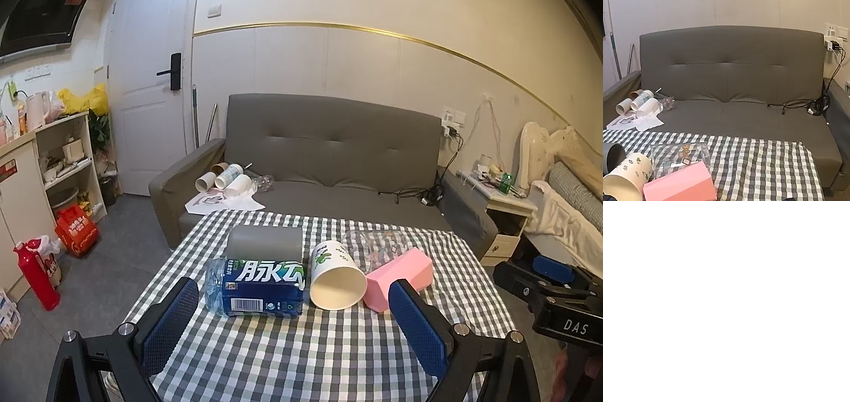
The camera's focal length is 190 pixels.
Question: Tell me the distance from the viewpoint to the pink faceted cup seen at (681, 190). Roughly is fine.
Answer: ~23 cm

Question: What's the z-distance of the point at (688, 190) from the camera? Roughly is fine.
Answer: ~23 cm

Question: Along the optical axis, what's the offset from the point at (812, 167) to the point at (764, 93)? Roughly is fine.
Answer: ~77 cm

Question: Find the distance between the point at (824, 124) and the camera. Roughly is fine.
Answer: ~92 cm

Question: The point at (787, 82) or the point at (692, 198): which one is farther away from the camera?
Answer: The point at (787, 82)

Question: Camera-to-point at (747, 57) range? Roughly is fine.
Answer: ~110 cm

